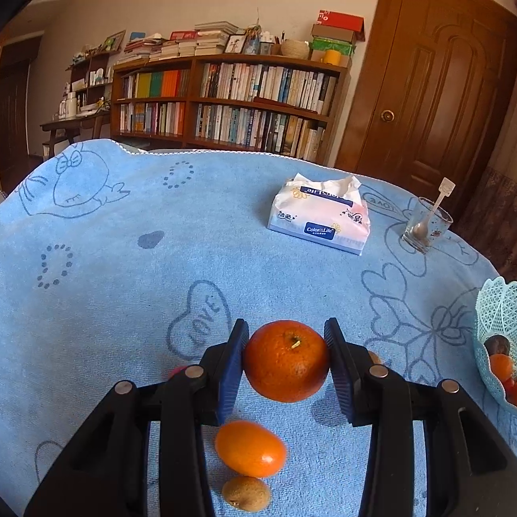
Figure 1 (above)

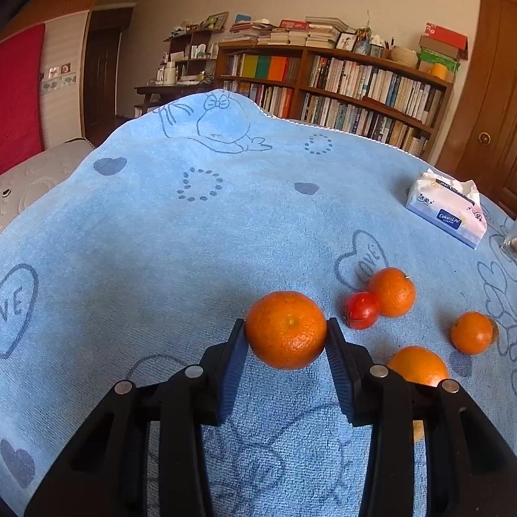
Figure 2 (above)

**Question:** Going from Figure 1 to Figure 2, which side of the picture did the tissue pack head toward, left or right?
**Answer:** Right

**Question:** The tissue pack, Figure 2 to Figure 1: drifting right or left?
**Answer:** Left

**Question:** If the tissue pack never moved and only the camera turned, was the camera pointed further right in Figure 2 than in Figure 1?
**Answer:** No

